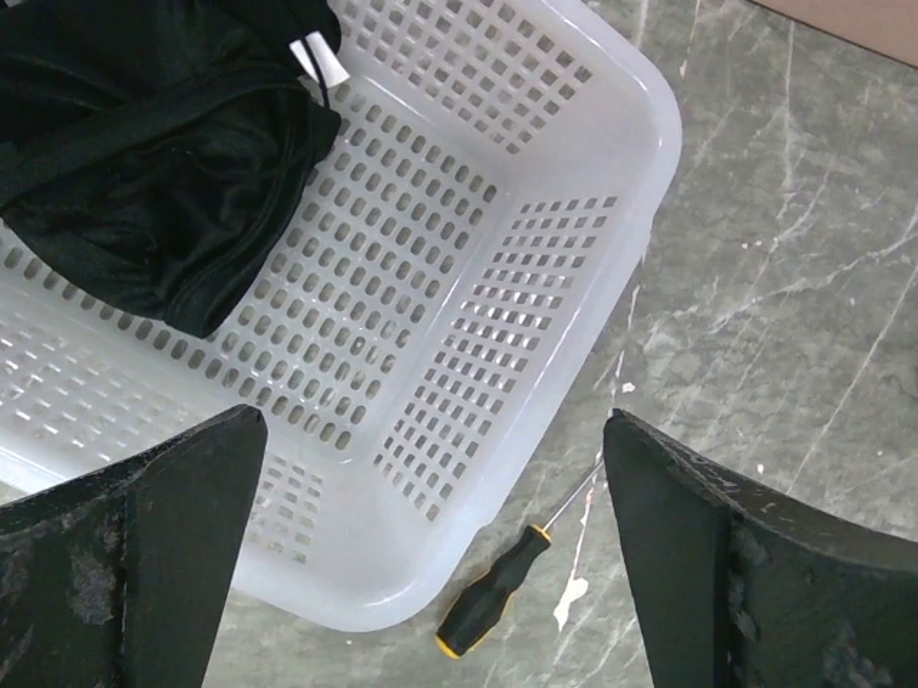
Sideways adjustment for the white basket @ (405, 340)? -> 23 millimeters to the left
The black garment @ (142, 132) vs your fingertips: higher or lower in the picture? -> higher
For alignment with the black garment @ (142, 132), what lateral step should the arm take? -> 131 millimeters to the left
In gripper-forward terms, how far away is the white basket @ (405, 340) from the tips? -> 137 millimeters
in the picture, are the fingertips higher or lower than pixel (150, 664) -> higher
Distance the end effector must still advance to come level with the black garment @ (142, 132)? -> 158 millimeters
